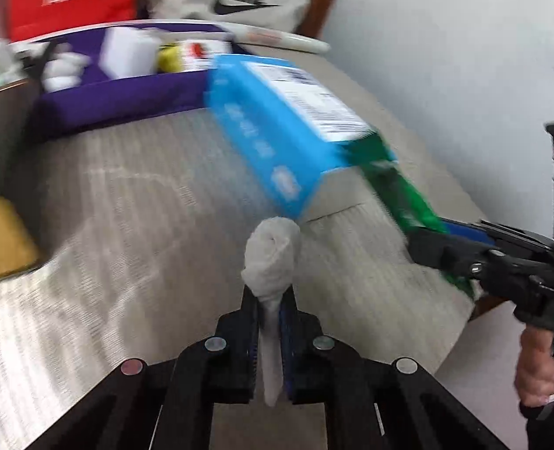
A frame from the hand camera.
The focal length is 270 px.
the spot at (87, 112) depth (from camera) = 16.2 cm.
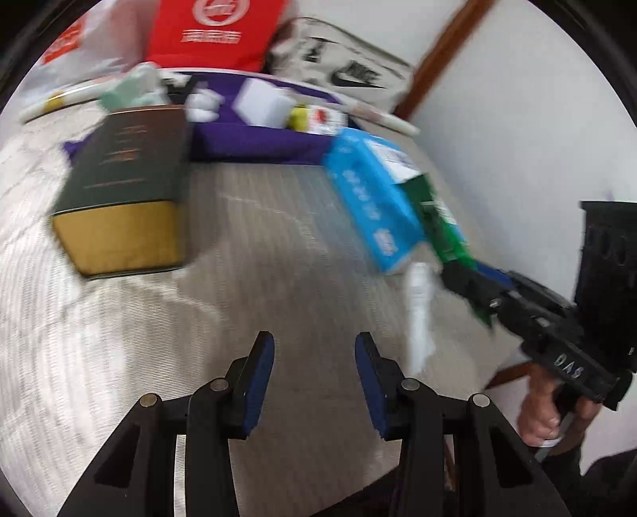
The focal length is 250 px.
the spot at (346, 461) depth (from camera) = 12.4 cm.
